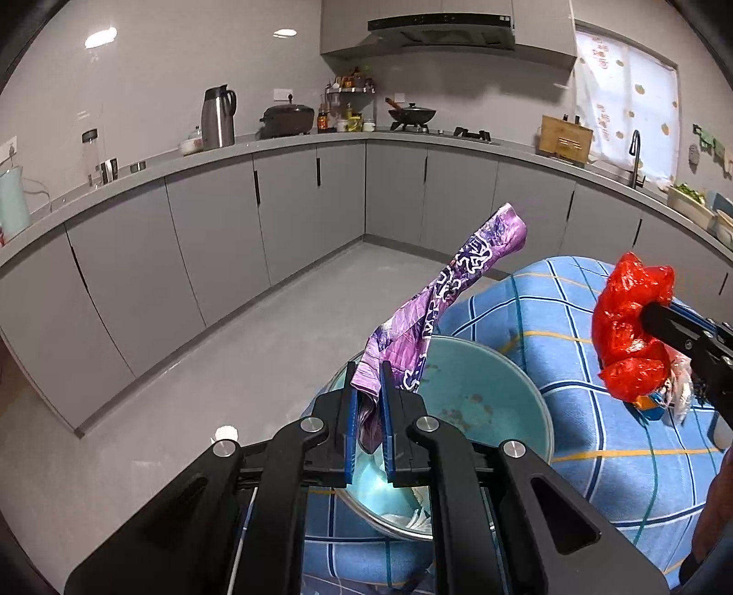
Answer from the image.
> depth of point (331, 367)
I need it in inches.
41.6
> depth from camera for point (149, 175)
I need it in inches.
25.0
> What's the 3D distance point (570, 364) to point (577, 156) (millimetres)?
1804
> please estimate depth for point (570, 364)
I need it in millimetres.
244
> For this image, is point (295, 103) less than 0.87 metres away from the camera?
No.
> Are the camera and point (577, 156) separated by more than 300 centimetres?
No.
